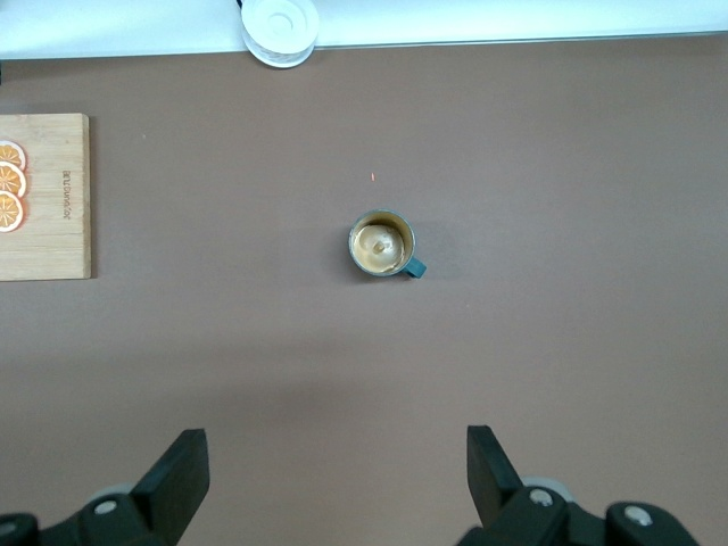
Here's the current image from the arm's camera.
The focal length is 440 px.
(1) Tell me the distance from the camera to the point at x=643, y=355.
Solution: Approx. 62.9cm.
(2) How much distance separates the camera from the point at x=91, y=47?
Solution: Approx. 64.2cm.
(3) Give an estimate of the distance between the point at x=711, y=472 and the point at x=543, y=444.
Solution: Approx. 24.3cm.
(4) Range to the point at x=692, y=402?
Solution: Approx. 62.6cm.
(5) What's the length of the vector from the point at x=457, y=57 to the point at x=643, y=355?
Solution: Approx. 51.0cm.
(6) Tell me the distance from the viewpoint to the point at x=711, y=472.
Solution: Approx. 62.4cm.
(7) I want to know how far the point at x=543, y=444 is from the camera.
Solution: Approx. 62.5cm.
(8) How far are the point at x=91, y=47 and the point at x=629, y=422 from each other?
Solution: Approx. 95.5cm.
